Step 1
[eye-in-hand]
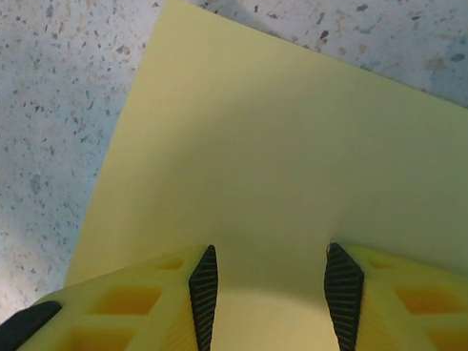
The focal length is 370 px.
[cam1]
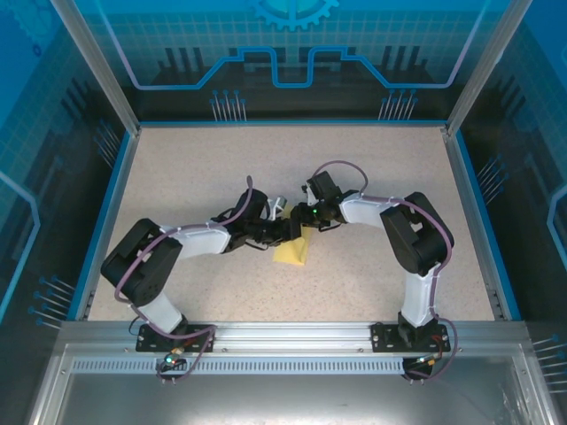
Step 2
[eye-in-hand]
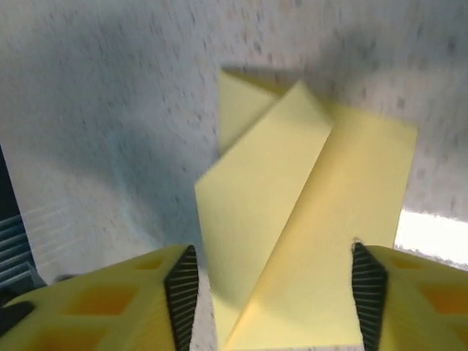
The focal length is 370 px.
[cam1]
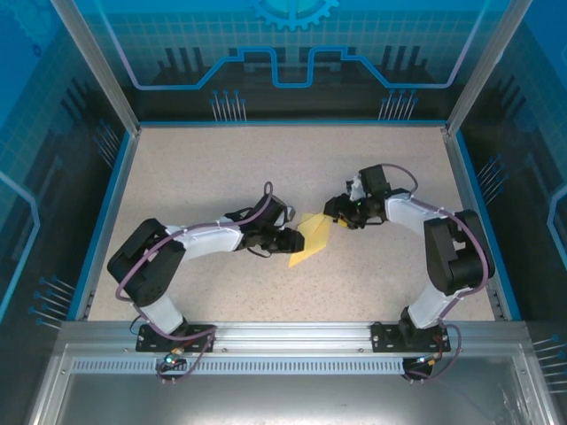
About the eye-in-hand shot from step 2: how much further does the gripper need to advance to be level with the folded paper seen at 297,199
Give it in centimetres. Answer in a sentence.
The gripper's remaining advance to be level with the folded paper seen at 297,199 is 5.4 cm.

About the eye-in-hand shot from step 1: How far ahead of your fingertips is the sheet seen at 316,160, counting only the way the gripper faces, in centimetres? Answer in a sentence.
Measured along the approach axis, the fingertips are short of the sheet seen at 316,160 by 1.0 cm.

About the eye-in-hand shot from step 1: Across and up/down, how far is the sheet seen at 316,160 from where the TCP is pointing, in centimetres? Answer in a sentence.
Depth aside, aligning with the sheet seen at 316,160 needs a move of 1.0 cm right and 2.4 cm up.

